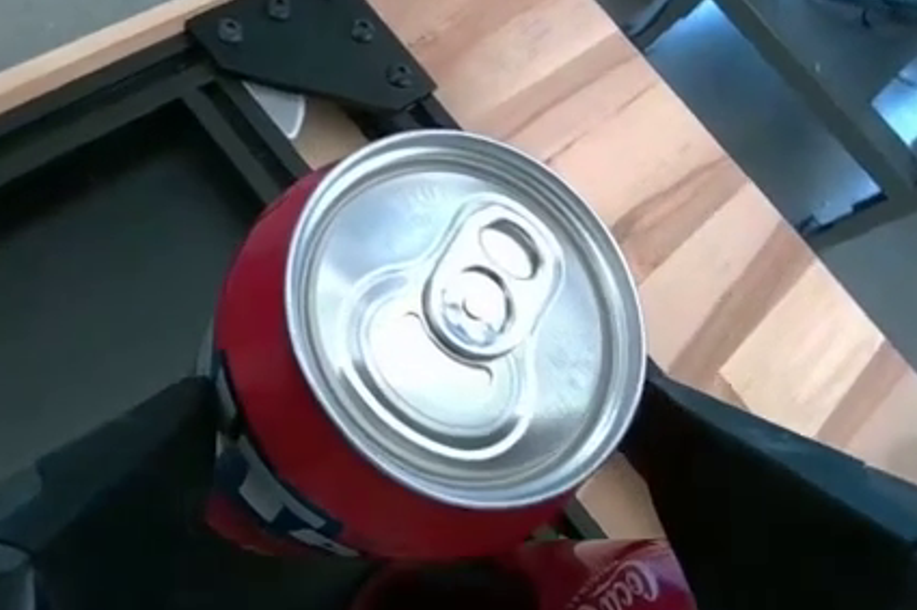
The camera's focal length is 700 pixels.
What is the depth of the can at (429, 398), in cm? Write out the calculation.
Actual size ≈ 5.9 cm
Edges: (429, 132), (429, 557)
Apparent size = 557 - 132 = 425 px
Depth = focal length * actual size / apparent size = 700 * 5.9 / 425 = 9.7 cm
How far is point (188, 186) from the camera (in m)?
0.227
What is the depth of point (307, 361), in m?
0.085
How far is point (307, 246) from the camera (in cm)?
9.1
